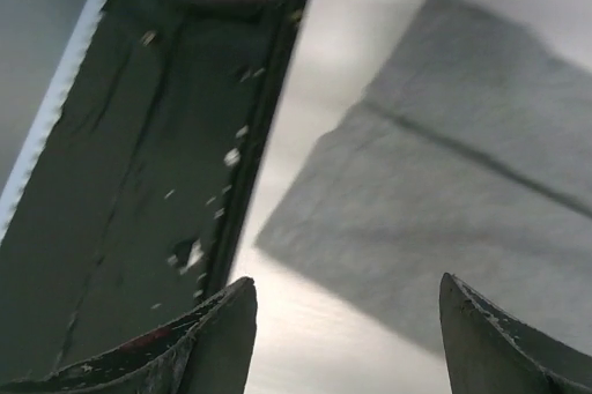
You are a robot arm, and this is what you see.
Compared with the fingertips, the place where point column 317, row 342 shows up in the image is lower.
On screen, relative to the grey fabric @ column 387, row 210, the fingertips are lower.
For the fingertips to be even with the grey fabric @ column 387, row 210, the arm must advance 0.103 meters.
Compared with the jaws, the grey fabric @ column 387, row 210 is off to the right.
